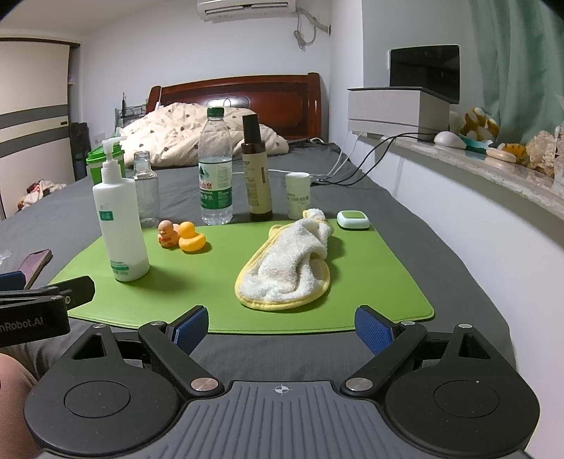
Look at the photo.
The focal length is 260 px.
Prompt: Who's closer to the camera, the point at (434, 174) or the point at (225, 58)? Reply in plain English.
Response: The point at (434, 174), it seems.

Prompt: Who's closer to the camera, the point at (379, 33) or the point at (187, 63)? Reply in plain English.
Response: The point at (379, 33), it seems.

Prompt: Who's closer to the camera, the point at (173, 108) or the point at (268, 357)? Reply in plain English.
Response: The point at (268, 357), it seems.

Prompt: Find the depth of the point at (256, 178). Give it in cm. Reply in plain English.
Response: 45.9 centimeters or so.

